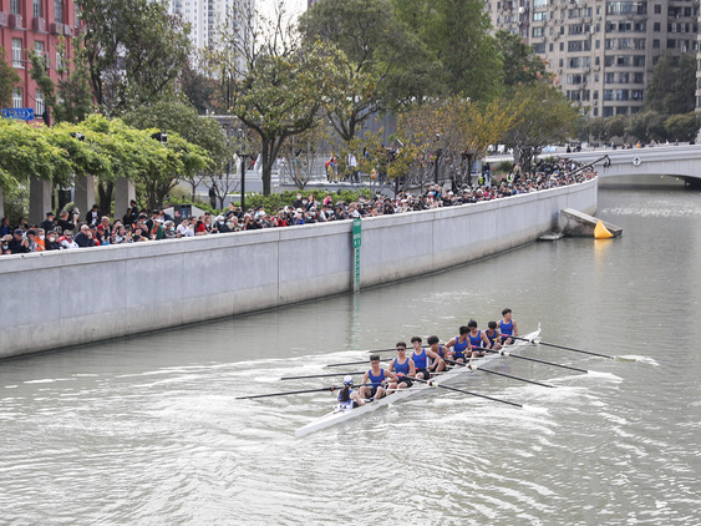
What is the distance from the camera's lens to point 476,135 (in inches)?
3058

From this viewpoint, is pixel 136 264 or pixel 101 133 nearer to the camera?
pixel 136 264

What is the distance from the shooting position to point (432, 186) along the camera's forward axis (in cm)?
6996

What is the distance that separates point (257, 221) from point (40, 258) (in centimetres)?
1080

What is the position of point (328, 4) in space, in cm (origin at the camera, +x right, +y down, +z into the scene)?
(-148, -1695, 7538)

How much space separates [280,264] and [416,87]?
42856mm

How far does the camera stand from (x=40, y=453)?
22.4 metres

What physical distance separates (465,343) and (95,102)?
3152cm

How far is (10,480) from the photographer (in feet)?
68.3

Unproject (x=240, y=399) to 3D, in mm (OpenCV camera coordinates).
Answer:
(-2532, 3151, 26439)

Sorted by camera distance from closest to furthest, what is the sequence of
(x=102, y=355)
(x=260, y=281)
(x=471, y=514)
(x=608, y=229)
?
1. (x=471, y=514)
2. (x=102, y=355)
3. (x=260, y=281)
4. (x=608, y=229)

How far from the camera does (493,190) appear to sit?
64703 millimetres

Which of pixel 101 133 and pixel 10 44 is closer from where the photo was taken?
pixel 101 133

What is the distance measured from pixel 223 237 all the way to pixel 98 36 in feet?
68.1

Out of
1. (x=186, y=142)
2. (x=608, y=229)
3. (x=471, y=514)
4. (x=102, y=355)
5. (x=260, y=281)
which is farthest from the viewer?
(x=608, y=229)

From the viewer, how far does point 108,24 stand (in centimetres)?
5279

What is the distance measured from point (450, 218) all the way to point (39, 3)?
131 ft

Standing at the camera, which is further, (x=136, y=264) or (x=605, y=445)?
(x=136, y=264)

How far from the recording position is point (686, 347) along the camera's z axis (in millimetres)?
34481

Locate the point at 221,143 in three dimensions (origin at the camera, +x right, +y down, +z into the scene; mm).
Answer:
(-5978, -5491, 52824)

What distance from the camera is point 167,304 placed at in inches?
1344

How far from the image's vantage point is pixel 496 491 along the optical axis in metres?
21.2

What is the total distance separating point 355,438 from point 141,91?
32.9 meters
